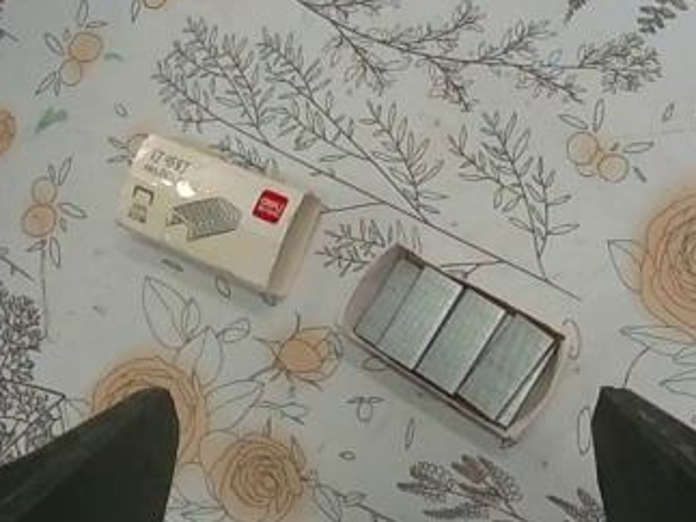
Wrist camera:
Depth to the whitish box sleeve at pixel <218, 212>, please.
Depth: 24.4 centimeters.

what depth is the point at <130, 387> at
Around 26.2 centimeters.

Find the distance between the staples at pixel <457, 341> and the camera.
About 22.5 centimeters from the camera.

Which of these is closer to the viewer: the point at <322, 212> or the point at <492, 382>?
Pretty sure it's the point at <492, 382>.

Is the gap between the camera and the point at <367, 173> smaller than 40 centimeters? Return a boolean.
true

How far into the scene is the point at <649, 208>, counting from the camera?
Looks like 22.9 centimeters.

